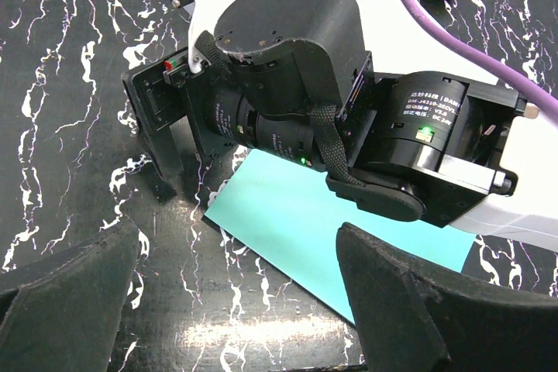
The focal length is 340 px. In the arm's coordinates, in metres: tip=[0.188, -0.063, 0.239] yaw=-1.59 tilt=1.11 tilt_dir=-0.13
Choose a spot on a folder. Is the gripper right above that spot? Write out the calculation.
Folder: pixel (306, 225)
Going straight down, the gripper lands at: (192, 250)
Offset right in the picture ≈ 0.133 m
Offset up in the picture ≈ 0.032 m
Picture right, in the arm's axes = (cos(yaw), sin(yaw)) = (cos(-1.59), sin(-1.59)) = (-0.019, -1.000)
Picture up, in the arm's axes = (-sin(yaw), cos(yaw)) = (1.000, -0.019)
Move = offset right × picture right + offset up × picture up = 0.133 × (-0.019, -1.000) + 0.032 × (1.000, -0.019) = (0.029, -0.134) m
New position = tip + move = (0.188, -0.063) + (0.029, -0.134) = (0.217, -0.197) m
Length of the move = √(0.029² + (-0.134)²) = 0.137 m
Lined up (within 0.02 m)? 0.137 ≥ 0.02, so no
